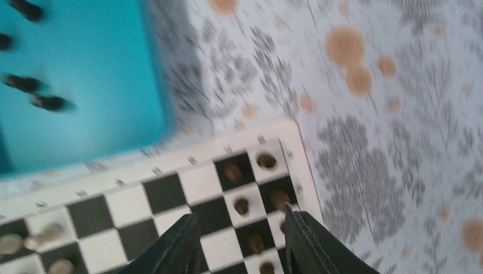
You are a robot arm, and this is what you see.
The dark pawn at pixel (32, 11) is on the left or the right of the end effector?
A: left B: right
A
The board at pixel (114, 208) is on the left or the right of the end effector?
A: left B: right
A
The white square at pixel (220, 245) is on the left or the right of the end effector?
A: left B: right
A
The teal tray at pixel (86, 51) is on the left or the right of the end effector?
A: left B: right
A
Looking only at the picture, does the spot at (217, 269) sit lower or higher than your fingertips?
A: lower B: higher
A
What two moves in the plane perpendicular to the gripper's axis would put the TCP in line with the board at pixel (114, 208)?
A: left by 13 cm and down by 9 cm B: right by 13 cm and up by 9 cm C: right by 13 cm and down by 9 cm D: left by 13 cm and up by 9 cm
A
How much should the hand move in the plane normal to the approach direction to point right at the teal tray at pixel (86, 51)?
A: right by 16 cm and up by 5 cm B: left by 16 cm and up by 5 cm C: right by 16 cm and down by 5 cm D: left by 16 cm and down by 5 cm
B
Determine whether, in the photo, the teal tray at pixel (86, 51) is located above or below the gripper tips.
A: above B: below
A
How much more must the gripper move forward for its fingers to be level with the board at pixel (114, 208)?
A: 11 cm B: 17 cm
A
